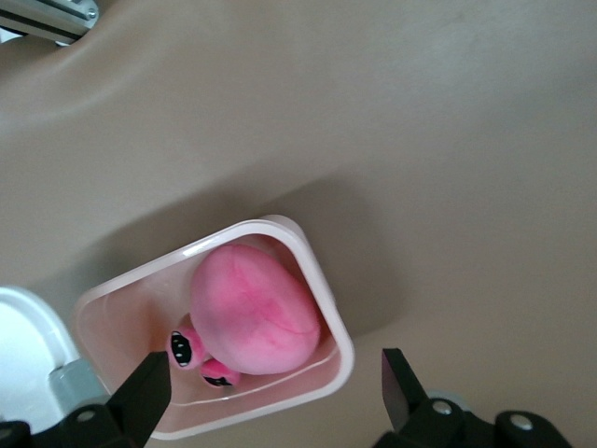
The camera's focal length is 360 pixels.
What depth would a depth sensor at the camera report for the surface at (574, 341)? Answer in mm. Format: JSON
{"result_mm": 532}

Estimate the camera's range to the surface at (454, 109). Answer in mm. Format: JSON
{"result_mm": 465}

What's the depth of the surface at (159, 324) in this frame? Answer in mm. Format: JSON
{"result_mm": 581}

